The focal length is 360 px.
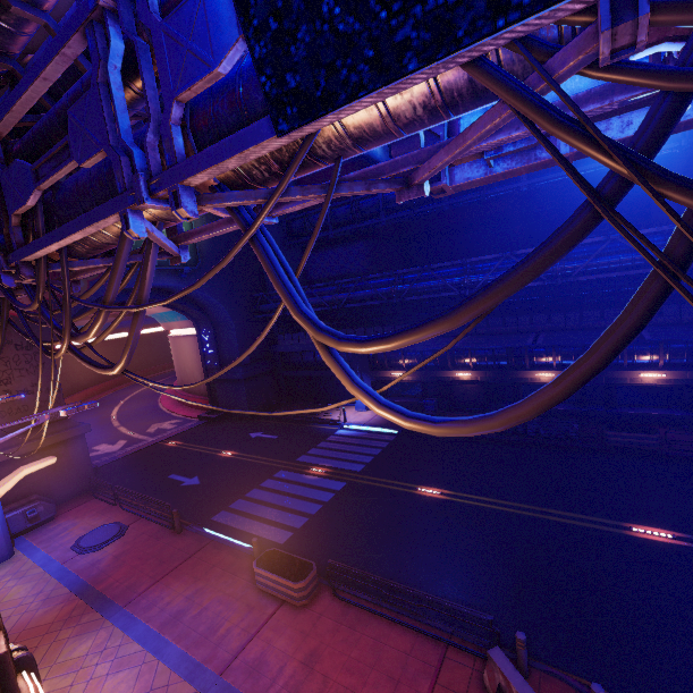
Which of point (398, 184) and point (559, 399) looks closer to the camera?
point (559, 399)

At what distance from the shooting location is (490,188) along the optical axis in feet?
82.8

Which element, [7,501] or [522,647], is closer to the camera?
[522,647]

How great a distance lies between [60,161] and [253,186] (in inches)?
128

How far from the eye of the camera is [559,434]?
65.7 feet

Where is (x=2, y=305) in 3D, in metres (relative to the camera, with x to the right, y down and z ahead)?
(-10.32, -1.22, 10.74)

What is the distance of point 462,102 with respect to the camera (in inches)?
129

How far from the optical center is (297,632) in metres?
10.5

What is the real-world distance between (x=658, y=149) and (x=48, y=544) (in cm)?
2335

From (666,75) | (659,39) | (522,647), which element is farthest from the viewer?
(522,647)

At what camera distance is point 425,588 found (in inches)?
460

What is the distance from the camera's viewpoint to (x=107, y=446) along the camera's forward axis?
97.2 feet

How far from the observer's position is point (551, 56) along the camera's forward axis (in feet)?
8.02

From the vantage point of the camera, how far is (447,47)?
2.26 metres

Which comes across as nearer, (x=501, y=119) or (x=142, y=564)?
(x=501, y=119)

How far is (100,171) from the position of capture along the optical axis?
5.54m

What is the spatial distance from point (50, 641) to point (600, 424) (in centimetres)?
2649

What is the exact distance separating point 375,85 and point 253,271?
32.7 metres

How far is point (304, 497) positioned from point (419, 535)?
6218 mm

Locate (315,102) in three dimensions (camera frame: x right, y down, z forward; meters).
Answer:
(-0.24, -1.88, 2.78)

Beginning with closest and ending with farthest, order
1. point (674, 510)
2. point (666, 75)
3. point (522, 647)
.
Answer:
point (666, 75)
point (522, 647)
point (674, 510)

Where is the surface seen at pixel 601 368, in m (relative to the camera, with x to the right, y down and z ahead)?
(2.10, 0.18, 3.02)

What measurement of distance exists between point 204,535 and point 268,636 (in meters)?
6.42
